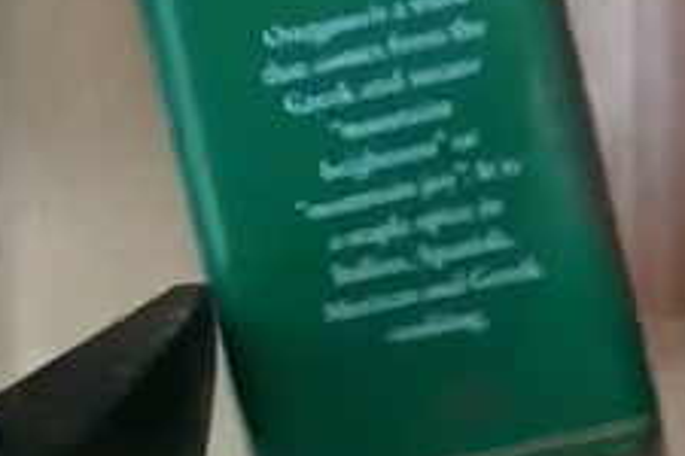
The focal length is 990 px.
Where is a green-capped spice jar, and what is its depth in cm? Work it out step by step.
Location: (385, 110)
Endpoints: (169, 109), (566, 16)
Span in the image = √((566 − 169)² + (109 − 16)²) = 408 px
Actual span ≈ 3.7 cm
Distance = focal length × actual span / span in the image = 990 × 3.7 / 408 = 9.0 cm
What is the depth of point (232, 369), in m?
0.092
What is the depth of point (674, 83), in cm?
13.1
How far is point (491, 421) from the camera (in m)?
0.088
